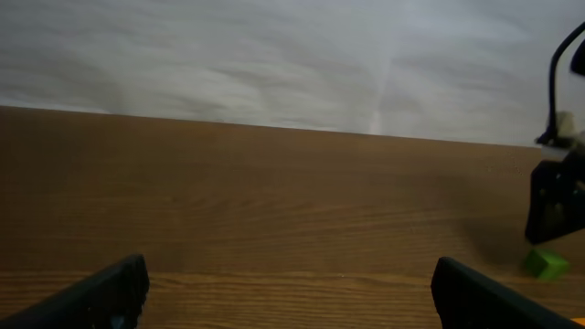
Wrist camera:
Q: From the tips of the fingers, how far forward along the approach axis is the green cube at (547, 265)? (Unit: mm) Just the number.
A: 188
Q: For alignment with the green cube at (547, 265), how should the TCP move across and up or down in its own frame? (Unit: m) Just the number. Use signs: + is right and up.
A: [+0.293, -0.177]
